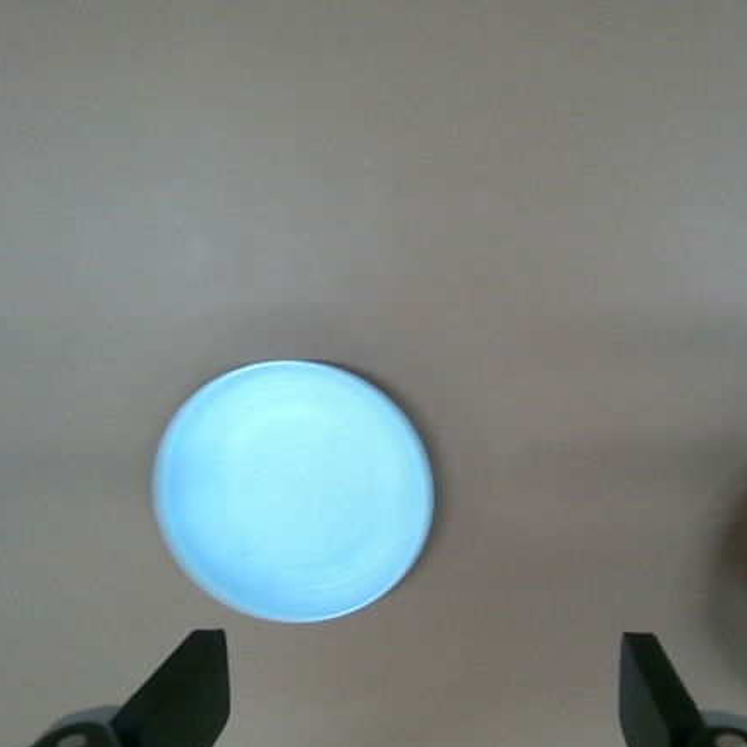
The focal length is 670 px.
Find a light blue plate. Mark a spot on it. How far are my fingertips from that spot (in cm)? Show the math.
Where the fingertips would meet: pixel (423, 671), depth ≈ 16.4 cm
Light blue plate: pixel (294, 485), depth ≈ 50.2 cm
Forward = object depth - fingertip depth = 50.2 - 16.4 = 33.8 cm
Right of the fingertips ≈ -11.9 cm
Down from the fingertips ≈ -1.3 cm
Distance = √(forward² + right² + down²) = √(33.8² + (-11.9)² + (-1.3)²) = 35.9 cm
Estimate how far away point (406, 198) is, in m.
0.47
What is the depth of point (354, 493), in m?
0.50
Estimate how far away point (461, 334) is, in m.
0.49
